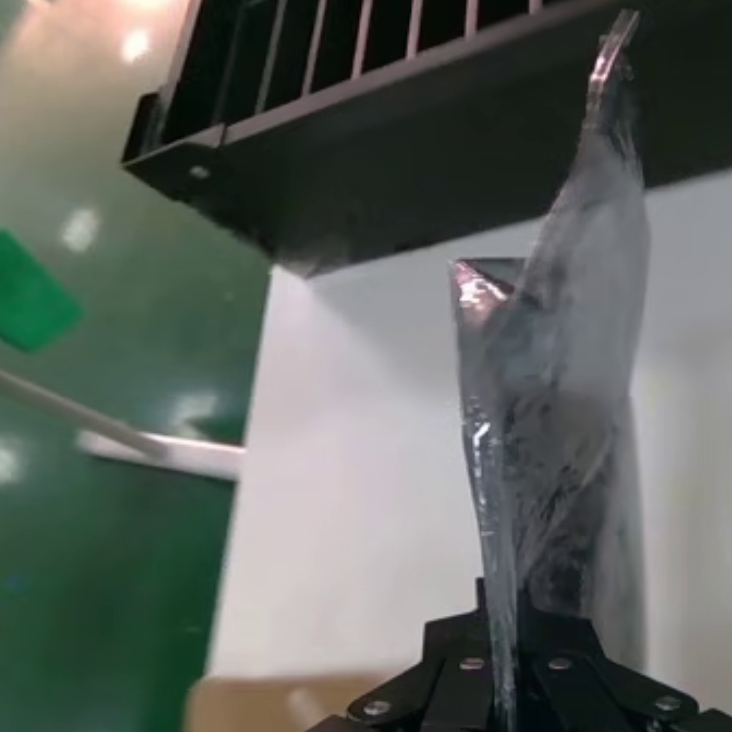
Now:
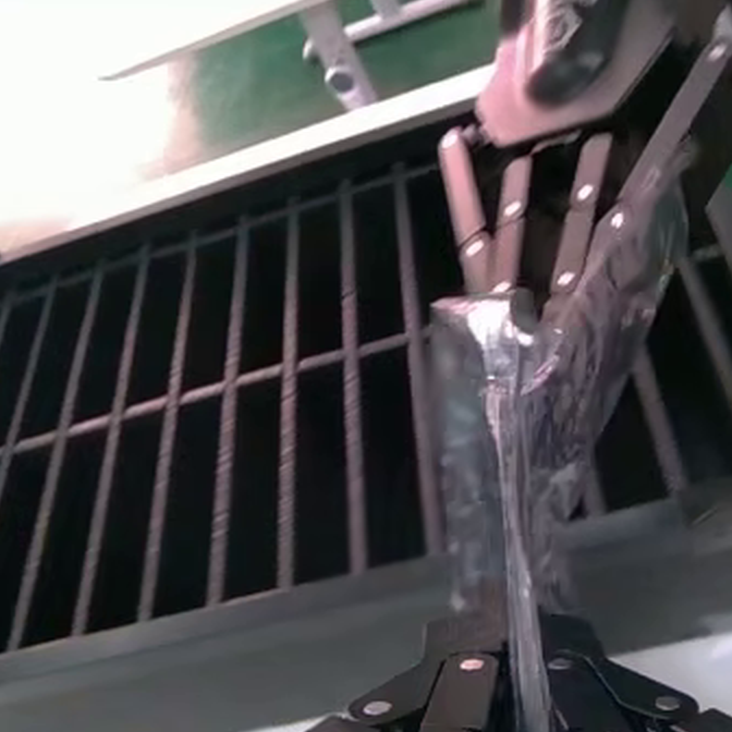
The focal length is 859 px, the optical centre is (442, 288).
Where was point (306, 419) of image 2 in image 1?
out of view
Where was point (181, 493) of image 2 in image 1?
out of view
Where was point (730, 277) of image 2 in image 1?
out of view
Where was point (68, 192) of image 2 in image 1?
out of view
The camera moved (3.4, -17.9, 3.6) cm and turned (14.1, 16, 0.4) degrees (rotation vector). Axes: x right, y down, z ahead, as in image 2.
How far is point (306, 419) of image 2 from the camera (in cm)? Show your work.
Same point in image 1: out of view, so can't triangulate
Estimated depth ≈ 49.7 cm
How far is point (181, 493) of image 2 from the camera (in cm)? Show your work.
Same point in image 1: out of view, so can't triangulate
Estimated depth ≈ 49.2 cm
